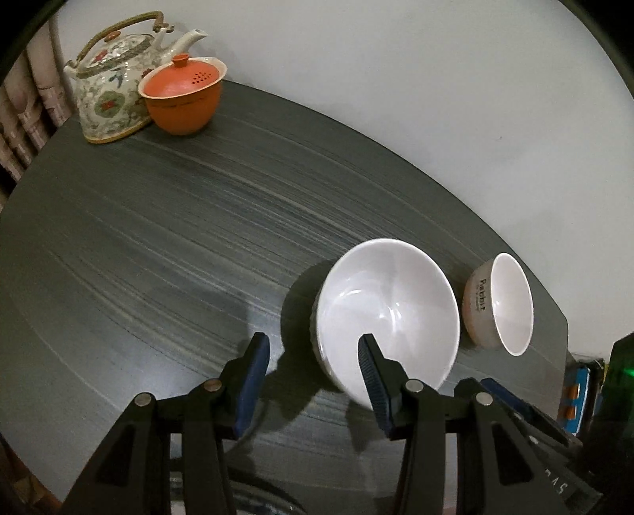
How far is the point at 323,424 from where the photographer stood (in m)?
0.159

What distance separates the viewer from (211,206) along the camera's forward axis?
0.190 metres

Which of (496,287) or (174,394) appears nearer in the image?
(174,394)

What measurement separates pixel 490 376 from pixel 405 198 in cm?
24.8

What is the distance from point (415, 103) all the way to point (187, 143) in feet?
0.810

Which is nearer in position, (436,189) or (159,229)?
(159,229)

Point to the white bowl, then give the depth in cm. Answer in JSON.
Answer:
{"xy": [388, 313], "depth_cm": 19.9}

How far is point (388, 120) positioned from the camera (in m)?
0.248

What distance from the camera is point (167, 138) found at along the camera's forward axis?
0.643 feet

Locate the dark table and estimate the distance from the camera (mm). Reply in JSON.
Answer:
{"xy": [158, 245], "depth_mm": 165}

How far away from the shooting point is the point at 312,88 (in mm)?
239

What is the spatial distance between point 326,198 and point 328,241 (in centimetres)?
4.6

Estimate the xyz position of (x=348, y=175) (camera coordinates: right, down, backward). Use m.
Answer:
(0.037, -0.101, -0.251)

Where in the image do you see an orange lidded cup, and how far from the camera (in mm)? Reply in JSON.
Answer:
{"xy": [182, 99], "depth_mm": 147}

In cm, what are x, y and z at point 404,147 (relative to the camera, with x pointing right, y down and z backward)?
(11.5, -15.5, -27.5)

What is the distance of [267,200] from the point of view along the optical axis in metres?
0.208

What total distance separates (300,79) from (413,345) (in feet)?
1.006

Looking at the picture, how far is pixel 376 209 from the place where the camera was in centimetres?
24.6

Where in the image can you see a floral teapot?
[106,79]

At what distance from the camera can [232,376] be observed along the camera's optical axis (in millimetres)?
81

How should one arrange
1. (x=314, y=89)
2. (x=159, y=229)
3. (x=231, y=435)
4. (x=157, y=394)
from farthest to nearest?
(x=314, y=89)
(x=159, y=229)
(x=157, y=394)
(x=231, y=435)
